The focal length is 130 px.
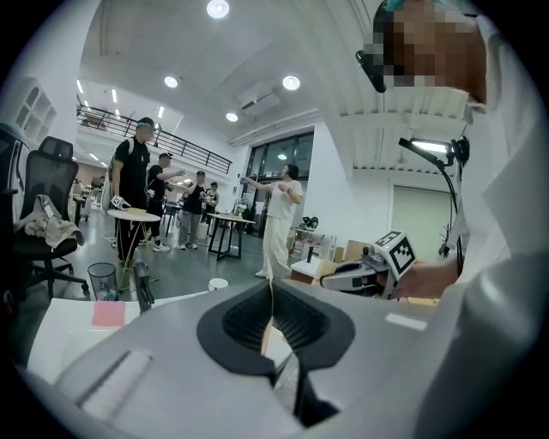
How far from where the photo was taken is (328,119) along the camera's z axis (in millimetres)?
1516

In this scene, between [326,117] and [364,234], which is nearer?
[326,117]

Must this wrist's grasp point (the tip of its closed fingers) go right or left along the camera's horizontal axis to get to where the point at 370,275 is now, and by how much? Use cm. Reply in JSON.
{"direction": "right", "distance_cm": 17.1}

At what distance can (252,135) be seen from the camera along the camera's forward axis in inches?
224.38

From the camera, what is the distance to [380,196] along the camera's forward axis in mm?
2749

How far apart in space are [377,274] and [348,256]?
3.485 meters

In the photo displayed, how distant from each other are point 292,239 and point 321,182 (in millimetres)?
1939

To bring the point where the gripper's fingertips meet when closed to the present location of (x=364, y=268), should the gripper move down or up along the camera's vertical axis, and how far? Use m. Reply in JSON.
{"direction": "down", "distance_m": 0.046}

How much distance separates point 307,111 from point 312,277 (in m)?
5.212

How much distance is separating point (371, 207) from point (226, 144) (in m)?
7.214

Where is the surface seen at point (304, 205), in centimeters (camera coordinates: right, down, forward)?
(103.0, -38.5, 393.9)

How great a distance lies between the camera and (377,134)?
1661 millimetres

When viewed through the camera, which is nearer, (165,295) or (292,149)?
(165,295)

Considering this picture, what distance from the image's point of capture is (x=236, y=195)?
20.243ft

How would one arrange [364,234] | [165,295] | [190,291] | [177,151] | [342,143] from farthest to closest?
[177,151] → [364,234] → [342,143] → [190,291] → [165,295]

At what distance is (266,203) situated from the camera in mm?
5407

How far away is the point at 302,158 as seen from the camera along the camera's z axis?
183.41 inches

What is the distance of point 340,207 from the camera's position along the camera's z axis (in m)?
3.329

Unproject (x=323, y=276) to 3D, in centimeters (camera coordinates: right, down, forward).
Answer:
(10.2, 11.6, 23.2)

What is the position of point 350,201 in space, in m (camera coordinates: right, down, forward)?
(2.128, -0.429, 3.185)

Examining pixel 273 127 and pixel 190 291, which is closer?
pixel 190 291

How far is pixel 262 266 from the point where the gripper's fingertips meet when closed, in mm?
2393

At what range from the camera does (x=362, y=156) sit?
2475mm

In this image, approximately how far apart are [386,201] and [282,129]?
15.264 ft

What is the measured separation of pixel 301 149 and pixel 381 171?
9.926ft

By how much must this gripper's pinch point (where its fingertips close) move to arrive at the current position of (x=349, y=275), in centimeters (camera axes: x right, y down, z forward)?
(13.4, 5.3, 9.4)

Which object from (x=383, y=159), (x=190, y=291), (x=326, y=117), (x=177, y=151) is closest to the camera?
(x=190, y=291)
